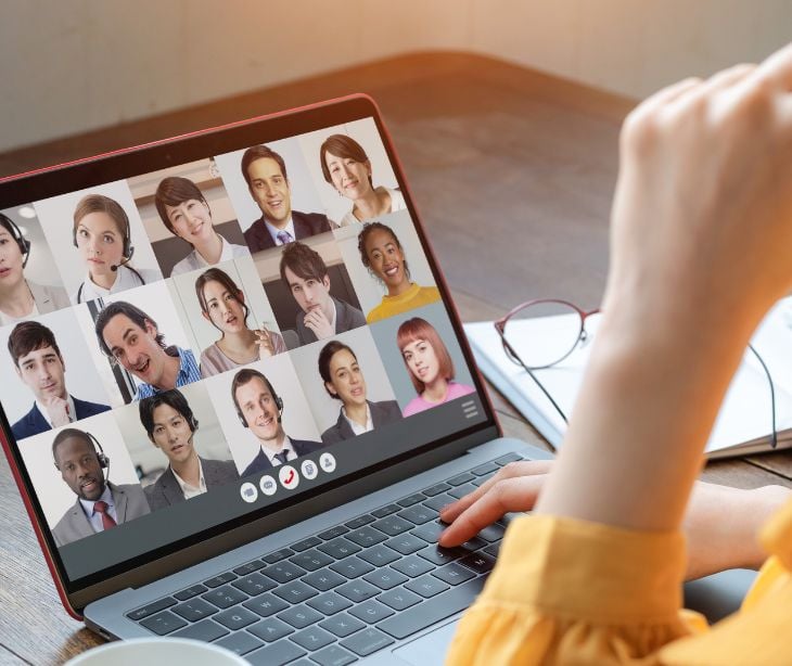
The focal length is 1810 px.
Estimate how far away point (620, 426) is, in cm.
60.4
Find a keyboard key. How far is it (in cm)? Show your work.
Pixel: (433, 610)
Edge pixels: (385, 631), (483, 585)
Span in the image = √((483 − 385)² + (631 − 585)²) = 108 px
Physical span ≈ 4.6 cm
Distance from the camera = focal length × physical span / span in the image = 1810 × 4.6 / 108 = 77.1 cm
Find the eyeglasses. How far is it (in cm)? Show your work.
Pixel: (561, 337)
Edge pixels: (494, 322), (774, 398)
Span in the image = √((774 − 494)² + (398 − 322)²) = 290 px
Physical span ≈ 17.0 cm
Distance from the camera = focal length × physical span / span in the image = 1810 × 17.0 / 290 = 106.1 cm
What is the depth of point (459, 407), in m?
0.906
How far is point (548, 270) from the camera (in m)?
1.175
